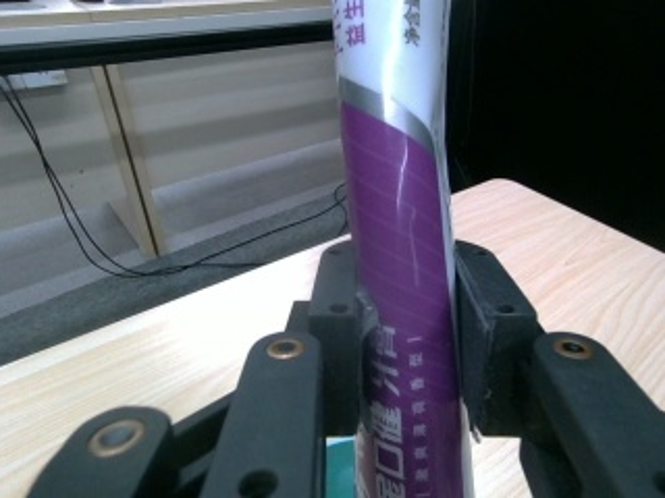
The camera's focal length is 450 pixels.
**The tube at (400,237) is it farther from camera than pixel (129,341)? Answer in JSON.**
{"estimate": false}

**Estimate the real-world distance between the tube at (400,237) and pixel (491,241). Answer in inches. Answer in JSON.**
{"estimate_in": 16.7}

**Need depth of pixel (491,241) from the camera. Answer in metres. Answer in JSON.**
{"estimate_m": 0.476}

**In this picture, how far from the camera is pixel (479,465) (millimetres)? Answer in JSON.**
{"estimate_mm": 278}

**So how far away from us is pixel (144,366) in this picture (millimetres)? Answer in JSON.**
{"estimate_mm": 346}

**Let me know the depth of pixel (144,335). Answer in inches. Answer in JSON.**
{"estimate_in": 14.6}

